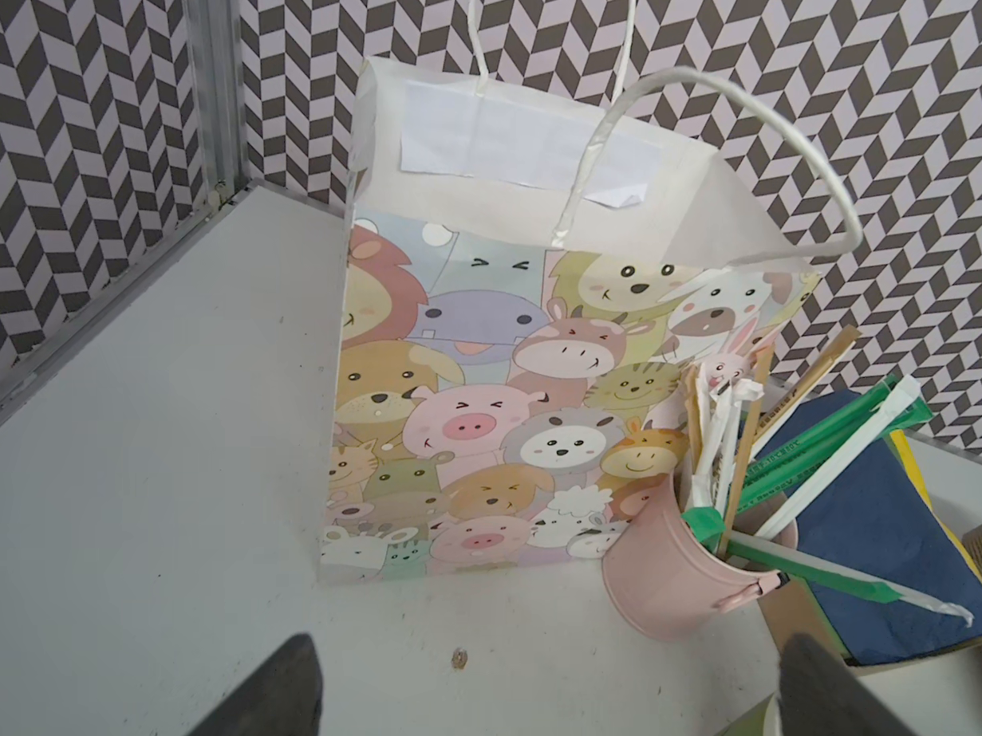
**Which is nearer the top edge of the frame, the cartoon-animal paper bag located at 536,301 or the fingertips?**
The cartoon-animal paper bag located at 536,301 is nearer the top of the frame than the fingertips.

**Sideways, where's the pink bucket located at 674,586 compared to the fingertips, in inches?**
Estimate: 3.7 in to the right.

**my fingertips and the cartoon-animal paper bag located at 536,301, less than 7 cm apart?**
No

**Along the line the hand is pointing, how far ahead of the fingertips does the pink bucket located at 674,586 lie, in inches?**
Roughly 7.2 in.

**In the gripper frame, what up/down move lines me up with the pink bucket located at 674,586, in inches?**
Move the gripper 7.7 in down.

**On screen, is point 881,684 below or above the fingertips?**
Point 881,684 appears below the fingertips in the photo.

